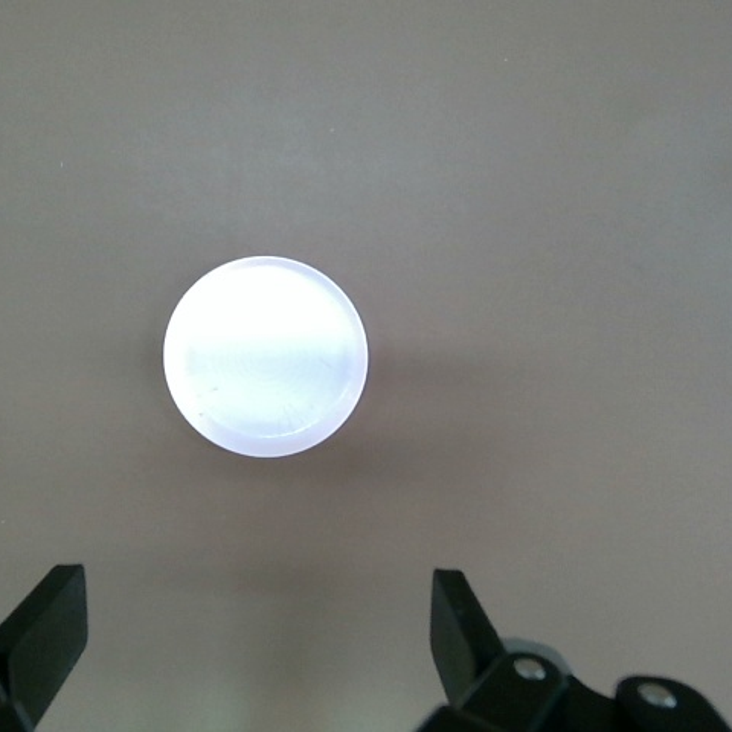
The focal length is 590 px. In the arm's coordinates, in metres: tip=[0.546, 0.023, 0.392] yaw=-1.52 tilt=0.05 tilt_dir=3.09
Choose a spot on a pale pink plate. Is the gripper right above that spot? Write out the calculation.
Pale pink plate: pixel (267, 356)
Where the gripper would land: (288, 362)
Gap right in the picture ≈ -0.020 m
Gap up in the picture ≈ 0.006 m
Picture right, in the arm's axes = (cos(yaw), sin(yaw)) = (cos(-1.52), sin(-1.52)) = (0.051, -0.999)
Picture up, in the arm's axes = (-sin(yaw), cos(yaw)) = (0.999, 0.051)
Move = gap right * picture right + gap up * picture up = -0.020 * (0.051, -0.999) + 0.006 * (0.999, 0.051) = (0.005, 0.020) m
Goal = tip + move = (0.546, 0.023) + (0.005, 0.020) = (0.551, 0.043) m
Length of the move = sqrt(0.005^2 + 0.020^2) = 0.021 m
Lined up (within 0.02 m)? 0.021 >= 0.02, so no
